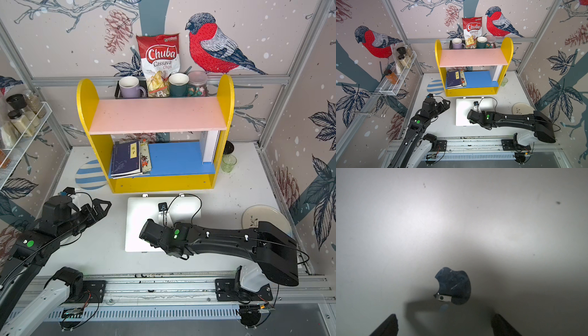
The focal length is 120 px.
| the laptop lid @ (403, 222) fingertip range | 8.0cm. |
